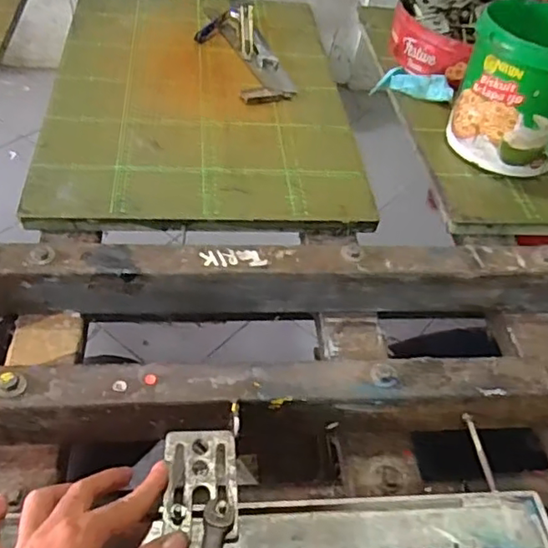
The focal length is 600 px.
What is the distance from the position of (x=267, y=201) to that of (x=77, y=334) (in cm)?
26.4

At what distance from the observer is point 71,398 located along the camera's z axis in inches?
17.57

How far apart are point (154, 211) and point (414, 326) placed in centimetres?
131.5

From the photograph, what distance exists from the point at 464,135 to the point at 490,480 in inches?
18.41

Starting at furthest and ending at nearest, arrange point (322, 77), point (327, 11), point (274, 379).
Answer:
point (327, 11), point (322, 77), point (274, 379)

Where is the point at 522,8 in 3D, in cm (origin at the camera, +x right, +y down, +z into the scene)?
(30.1, -32.1, 73.6)

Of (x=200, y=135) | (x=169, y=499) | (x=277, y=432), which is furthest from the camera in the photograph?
(x=277, y=432)

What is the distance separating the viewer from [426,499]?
43.9 cm

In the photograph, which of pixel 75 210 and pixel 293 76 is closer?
pixel 75 210

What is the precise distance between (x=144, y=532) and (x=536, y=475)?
356 mm

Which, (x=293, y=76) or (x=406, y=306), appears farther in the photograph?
(x=293, y=76)

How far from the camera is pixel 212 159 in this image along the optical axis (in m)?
0.737

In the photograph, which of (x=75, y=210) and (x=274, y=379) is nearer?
(x=274, y=379)

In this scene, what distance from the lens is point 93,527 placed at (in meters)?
0.349

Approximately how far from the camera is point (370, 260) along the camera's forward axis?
0.585 metres

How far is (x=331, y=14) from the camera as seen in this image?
2519 millimetres

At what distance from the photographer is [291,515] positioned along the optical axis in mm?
418

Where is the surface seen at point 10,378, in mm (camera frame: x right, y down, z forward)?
(-198, 79, 447)

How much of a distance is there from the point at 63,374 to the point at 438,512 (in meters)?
0.299

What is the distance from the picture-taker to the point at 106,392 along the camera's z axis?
451 millimetres

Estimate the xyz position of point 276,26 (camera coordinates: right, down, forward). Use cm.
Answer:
(0.3, -41.7, 102.0)

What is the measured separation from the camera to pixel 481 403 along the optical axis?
0.495 m

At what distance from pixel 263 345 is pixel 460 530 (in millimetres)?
1313
